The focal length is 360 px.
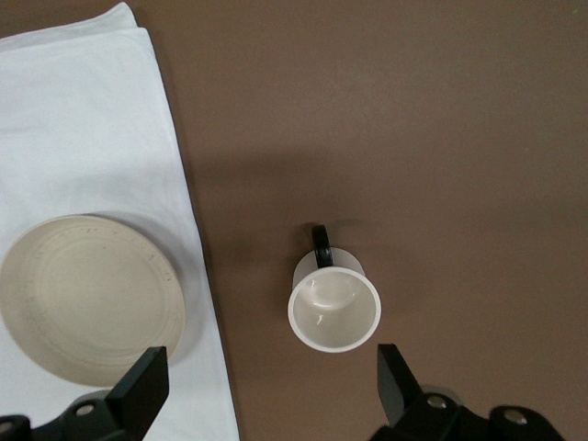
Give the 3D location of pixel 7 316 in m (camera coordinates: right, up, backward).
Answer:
(-0.354, -0.116, -0.432)

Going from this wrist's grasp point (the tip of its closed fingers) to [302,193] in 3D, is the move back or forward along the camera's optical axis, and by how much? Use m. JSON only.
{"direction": "forward", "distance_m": 0.253}

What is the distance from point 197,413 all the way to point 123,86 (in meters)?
0.43

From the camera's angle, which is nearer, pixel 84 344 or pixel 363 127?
pixel 363 127

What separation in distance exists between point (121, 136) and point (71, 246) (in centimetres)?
14.8

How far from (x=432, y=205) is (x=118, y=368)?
44.2 centimetres

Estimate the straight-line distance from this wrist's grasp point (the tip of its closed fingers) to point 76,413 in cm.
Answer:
8.2

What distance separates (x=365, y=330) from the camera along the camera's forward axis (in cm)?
37.7

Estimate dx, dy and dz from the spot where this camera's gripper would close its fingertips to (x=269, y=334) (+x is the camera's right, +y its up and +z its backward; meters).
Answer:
(-0.024, -0.086, -0.296)

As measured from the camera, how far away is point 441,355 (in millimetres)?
461

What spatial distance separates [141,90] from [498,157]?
0.41 meters

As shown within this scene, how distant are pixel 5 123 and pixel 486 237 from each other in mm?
572

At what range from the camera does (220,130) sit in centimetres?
40.1

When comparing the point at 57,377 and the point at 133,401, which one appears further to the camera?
the point at 57,377

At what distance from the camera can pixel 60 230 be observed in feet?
1.36

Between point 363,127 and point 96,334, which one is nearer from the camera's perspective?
point 363,127

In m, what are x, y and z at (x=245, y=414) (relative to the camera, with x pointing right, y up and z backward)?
(-0.070, -0.267, -0.488)

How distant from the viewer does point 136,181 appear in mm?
412

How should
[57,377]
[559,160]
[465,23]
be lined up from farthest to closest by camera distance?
[57,377] → [559,160] → [465,23]

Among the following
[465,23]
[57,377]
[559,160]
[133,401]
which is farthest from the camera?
[57,377]

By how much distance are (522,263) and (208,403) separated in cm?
44.5

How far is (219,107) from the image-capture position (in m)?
0.40

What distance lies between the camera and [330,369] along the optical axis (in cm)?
47.1

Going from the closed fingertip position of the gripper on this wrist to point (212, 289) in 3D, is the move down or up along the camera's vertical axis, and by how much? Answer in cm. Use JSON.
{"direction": "down", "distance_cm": 2.6}

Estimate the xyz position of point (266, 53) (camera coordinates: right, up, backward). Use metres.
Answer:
(-0.032, 0.181, -0.381)

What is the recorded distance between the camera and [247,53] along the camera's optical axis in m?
0.38

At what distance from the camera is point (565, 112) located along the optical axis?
389mm
